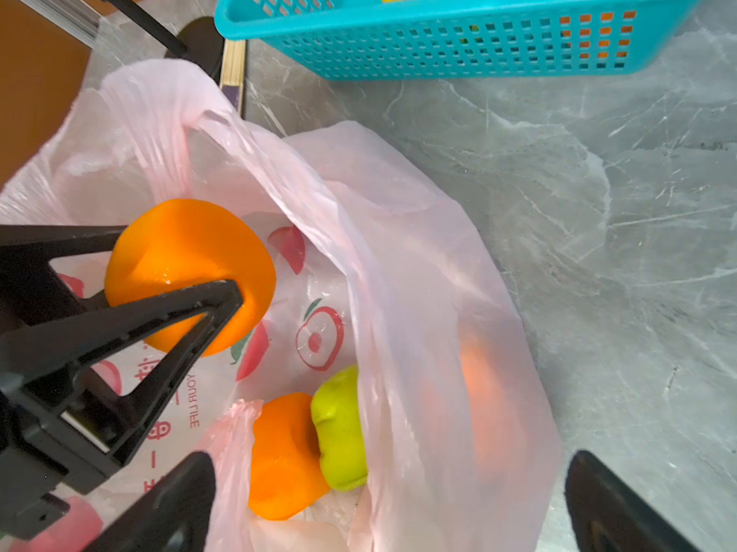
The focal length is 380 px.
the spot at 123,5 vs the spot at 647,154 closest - the spot at 647,154
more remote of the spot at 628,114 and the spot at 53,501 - the spot at 628,114
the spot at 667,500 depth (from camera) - 203 millimeters
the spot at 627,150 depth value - 240 millimeters
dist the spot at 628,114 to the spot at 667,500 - 224 millimeters
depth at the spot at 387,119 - 334 millimeters
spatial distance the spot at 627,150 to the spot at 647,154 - 12 millimeters
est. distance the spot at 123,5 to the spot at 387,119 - 313 millimeters
